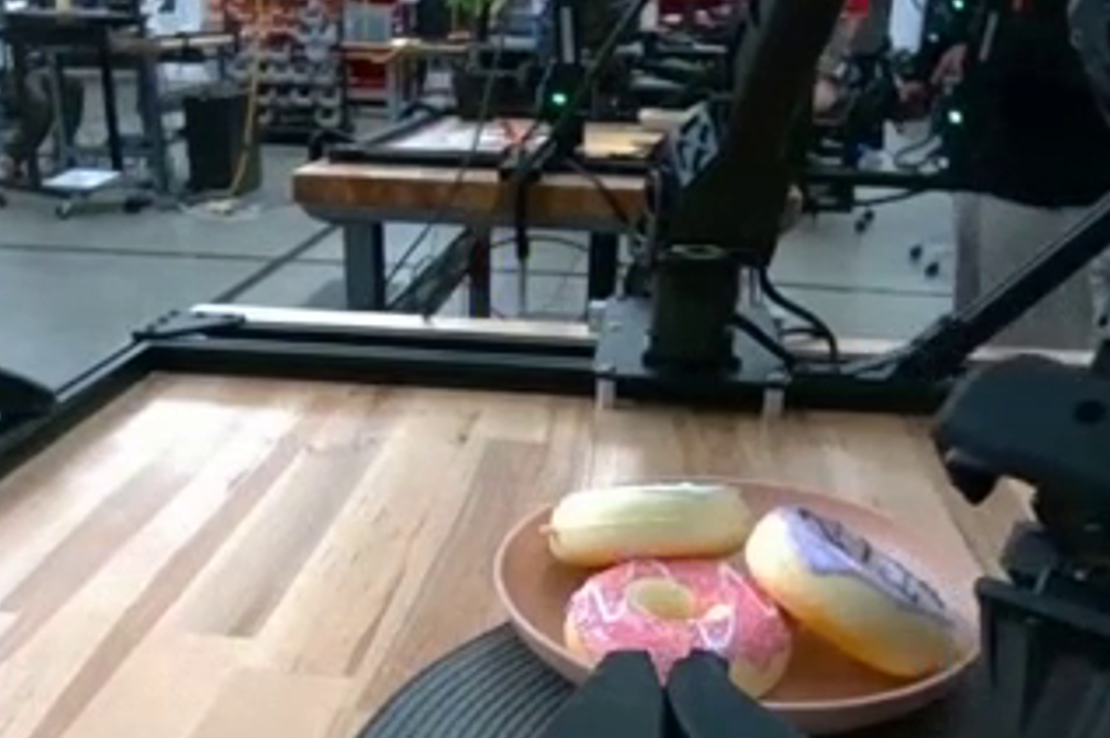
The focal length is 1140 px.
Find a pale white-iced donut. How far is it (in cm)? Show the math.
Location: (646, 522)
Edge pixels: (544, 530), (750, 515)
Apparent size = √((750 - 544)² + (530 - 515)²) = 207 px
Actual size ≈ 8.4 cm
Depth = focal length · actual size / apparent size = 1140 · 8.4 / 207 = 46.3 cm
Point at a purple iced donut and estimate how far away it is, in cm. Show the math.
Location: (863, 589)
Edge pixels: (755, 529), (953, 661)
Apparent size = √((953 - 755)² + (661 - 529)²) = 238 px
Actual size ≈ 8.6 cm
Depth = focal length · actual size / apparent size = 1140 · 8.6 / 238 = 41.2 cm
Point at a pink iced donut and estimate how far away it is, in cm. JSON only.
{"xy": [663, 617], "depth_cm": 39.8}
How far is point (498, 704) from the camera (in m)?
0.406
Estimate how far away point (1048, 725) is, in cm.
27.0
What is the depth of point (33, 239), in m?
4.332
